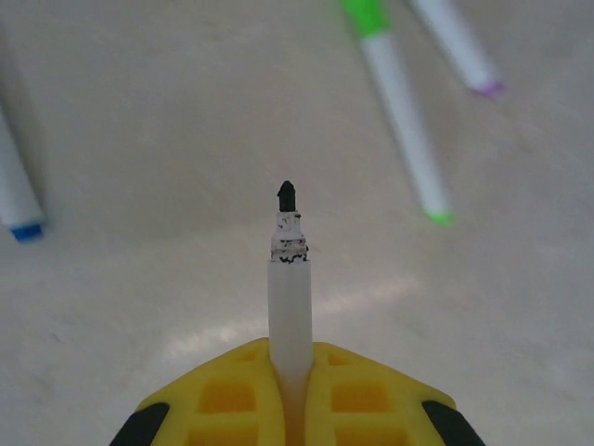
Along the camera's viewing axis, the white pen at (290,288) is 8.3 centimeters out.
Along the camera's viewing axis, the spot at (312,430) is 5.5 centimeters out.
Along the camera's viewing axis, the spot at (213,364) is 7.6 centimeters out.
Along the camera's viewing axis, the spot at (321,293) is 14.5 centimeters out.
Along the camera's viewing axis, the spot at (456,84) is 13.5 centimeters out.
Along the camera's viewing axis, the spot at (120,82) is 11.1 centimeters out.
